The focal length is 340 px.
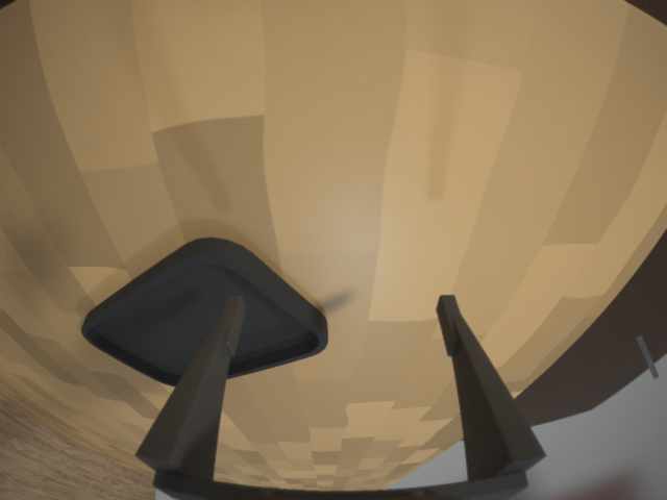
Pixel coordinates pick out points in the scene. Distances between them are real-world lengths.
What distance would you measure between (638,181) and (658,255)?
219.7 centimetres

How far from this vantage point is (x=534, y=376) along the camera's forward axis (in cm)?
31.4

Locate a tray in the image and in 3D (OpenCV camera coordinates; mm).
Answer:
(195,305), at (-83, 34, 194)

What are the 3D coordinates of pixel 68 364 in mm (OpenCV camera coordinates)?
(-291, 125, 284)

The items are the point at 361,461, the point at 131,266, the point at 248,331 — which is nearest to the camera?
the point at 131,266

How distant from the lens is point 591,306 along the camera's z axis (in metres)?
0.221

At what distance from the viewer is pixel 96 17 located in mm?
81

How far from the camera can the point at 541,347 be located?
0.262m

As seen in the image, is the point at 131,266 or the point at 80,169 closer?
the point at 80,169

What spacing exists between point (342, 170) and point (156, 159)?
3.07 inches

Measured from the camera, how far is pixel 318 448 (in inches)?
19.13

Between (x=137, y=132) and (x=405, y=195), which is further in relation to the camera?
(x=405, y=195)

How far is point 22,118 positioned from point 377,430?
476 millimetres

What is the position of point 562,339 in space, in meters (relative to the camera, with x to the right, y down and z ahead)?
(0.206, 0.080, 0.255)

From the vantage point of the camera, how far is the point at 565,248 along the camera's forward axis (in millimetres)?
171

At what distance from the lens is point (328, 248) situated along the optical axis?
167 millimetres

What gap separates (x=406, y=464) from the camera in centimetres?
65.9

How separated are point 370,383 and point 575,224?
212 millimetres
